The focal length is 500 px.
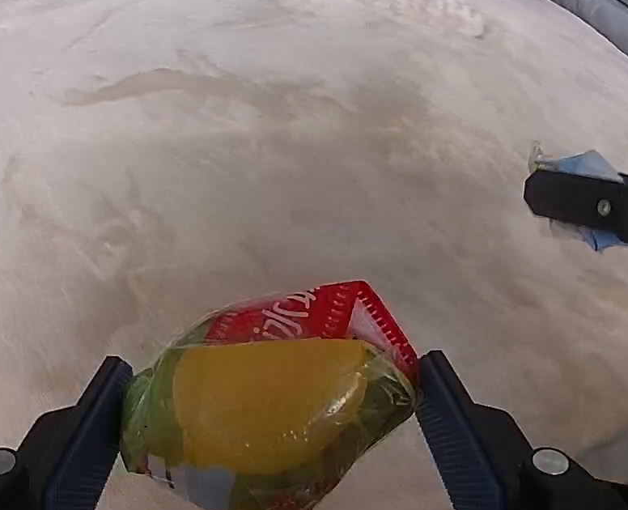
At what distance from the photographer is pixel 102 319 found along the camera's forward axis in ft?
0.75

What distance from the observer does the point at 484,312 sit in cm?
29.7

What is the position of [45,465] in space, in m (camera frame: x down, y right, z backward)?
(0.037, -0.045, -0.071)

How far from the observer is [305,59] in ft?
1.51

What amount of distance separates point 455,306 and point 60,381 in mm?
222

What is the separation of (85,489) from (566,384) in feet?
0.92

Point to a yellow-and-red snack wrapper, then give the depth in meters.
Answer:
(267, 412), 0.096 meters

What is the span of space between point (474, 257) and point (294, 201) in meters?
0.13

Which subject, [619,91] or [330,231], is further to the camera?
[619,91]

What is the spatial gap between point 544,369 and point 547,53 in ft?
2.02

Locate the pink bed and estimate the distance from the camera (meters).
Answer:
(194,64), 0.406 meters

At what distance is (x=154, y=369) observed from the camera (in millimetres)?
101

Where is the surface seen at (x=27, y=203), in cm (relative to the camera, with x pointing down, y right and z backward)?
(-3.0, -17.0, -26.2)

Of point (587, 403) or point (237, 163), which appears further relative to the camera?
point (237, 163)

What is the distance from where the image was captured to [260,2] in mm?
535

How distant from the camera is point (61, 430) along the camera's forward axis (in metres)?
0.08

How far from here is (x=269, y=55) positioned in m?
0.45

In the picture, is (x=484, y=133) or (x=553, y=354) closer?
(x=553, y=354)

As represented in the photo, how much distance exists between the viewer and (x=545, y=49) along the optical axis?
2.272 feet
